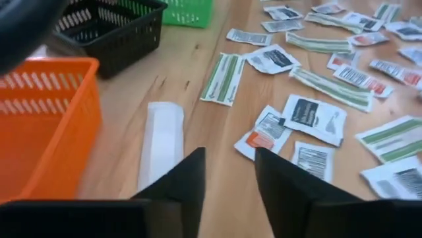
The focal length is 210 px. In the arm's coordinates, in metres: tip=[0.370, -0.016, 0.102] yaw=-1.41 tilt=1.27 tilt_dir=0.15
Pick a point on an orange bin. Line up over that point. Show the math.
Orange bin: at (45, 119)
Where the gripper would land: (224, 218)
Error right in the picture ≈ -0.163 m
Error up in the picture ≈ 0.082 m
Picture right, in the arm's axes = (cos(yaw), sin(yaw)) = (cos(-1.41), sin(-1.41)) = (0.160, -0.987)
Picture up, in the arm's axes = (-sin(yaw), cos(yaw)) = (0.987, 0.160)
Move = error right × picture right + error up × picture up = -0.163 × (0.160, -0.987) + 0.082 × (0.987, 0.160) = (0.055, 0.174) m
New position = tip + move = (0.370, -0.016) + (0.055, 0.174) = (0.425, 0.158) m
Length of the move = √(0.055² + 0.174²) = 0.182 m
Lined up to begin with (within 0.02 m)? 0.182 ≥ 0.02, so no
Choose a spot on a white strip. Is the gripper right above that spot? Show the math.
White strip: at (162, 142)
Where the gripper would land: (224, 218)
Error right in the picture ≈ -0.051 m
Error up in the picture ≈ 0.059 m
Picture right, in the arm's axes = (cos(yaw), sin(yaw)) = (cos(-1.41), sin(-1.41)) = (0.160, -0.987)
Picture up, in the arm's axes = (-sin(yaw), cos(yaw)) = (0.987, 0.160)
Move = error right × picture right + error up × picture up = -0.051 × (0.160, -0.987) + 0.059 × (0.987, 0.160) = (0.050, 0.060) m
New position = tip + move = (0.370, -0.016) + (0.050, 0.060) = (0.420, 0.044) m
Length of the move = √(0.050² + 0.060²) = 0.078 m
Lined up (within 0.02 m)? 0.078 ≥ 0.02, so no
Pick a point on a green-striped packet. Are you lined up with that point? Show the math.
Green-striped packet: at (221, 78)
Where the gripper would land: (224, 218)
Error right in the picture ≈ 0.002 m
Error up in the picture ≈ 0.151 m
Picture right, in the arm's axes = (cos(yaw), sin(yaw)) = (cos(-1.41), sin(-1.41)) = (0.160, -0.987)
Picture up, in the arm's axes = (-sin(yaw), cos(yaw)) = (0.987, 0.160)
Move = error right × picture right + error up × picture up = 0.002 × (0.160, -0.987) + 0.151 × (0.987, 0.160) = (0.149, 0.022) m
New position = tip + move = (0.370, -0.016) + (0.149, 0.022) = (0.519, 0.006) m
Length of the move = √(0.149² + 0.022²) = 0.151 m
Lined up (within 0.02 m)? 0.151 ≥ 0.02, so no
